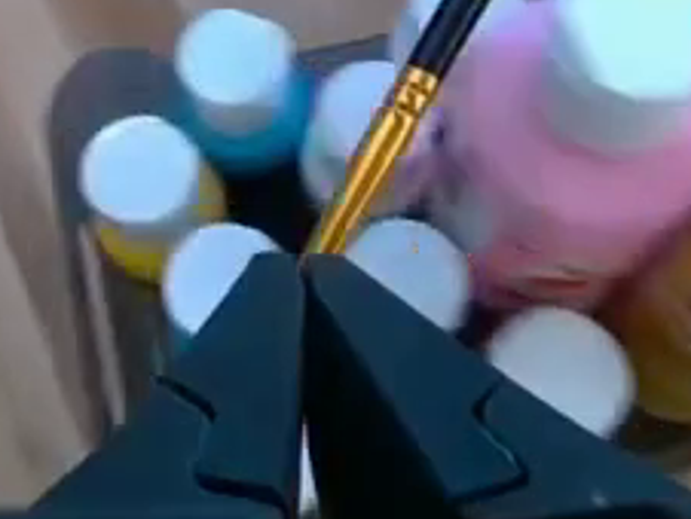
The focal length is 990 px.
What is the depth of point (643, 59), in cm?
15.9
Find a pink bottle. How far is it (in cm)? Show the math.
Location: (588, 132)
Edges: (492, 35), (672, 231)
Size in pixels = √((672 - 492)² + (231 - 35)²) = 266 px
True size ≈ 4.9 cm
Distance from the camera = focal length · true size / size in pixels = 990 · 4.9 / 266 = 18.2 cm
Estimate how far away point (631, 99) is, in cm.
15.9
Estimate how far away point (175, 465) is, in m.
0.061
